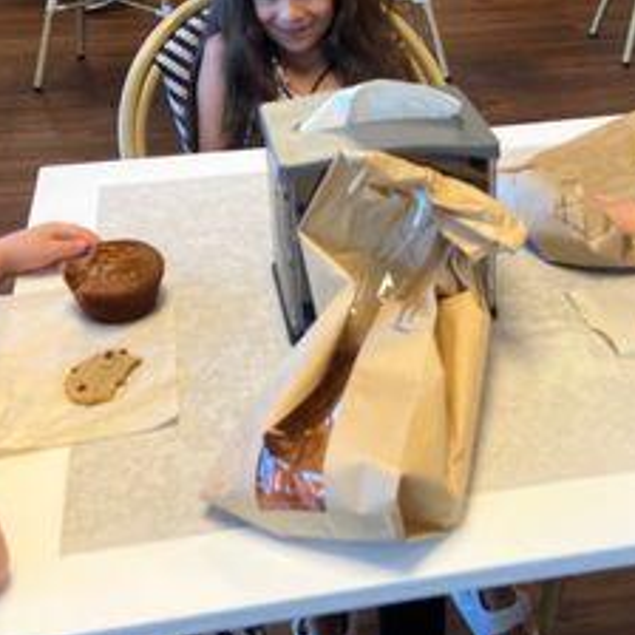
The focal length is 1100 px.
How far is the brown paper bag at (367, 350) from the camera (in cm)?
74.4
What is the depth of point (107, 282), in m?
0.96
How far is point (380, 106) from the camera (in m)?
0.88
